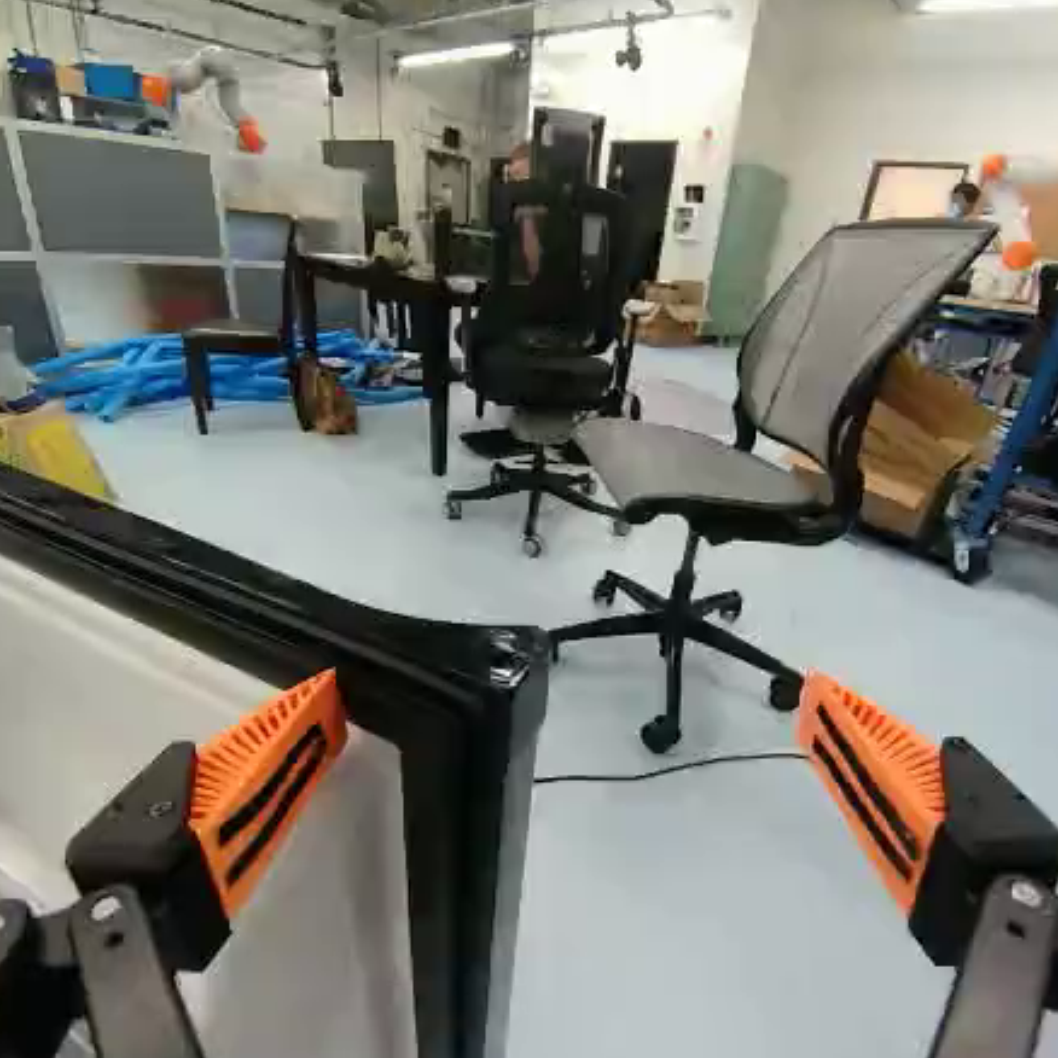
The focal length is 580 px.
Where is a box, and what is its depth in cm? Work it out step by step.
Location: (926, 428)
Opposite edges: (873, 524), (951, 379)
Apparent span = sqrt((951 - 873)^2 + (524 - 379)^2) = 165 px
Physical span: about 61.4 cm
Distance from the camera = focal length * physical span / apparent span = 580 * 61.4 / 165 = 215.8 cm
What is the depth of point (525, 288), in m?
1.747
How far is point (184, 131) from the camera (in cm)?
318.2
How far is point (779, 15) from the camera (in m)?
5.103
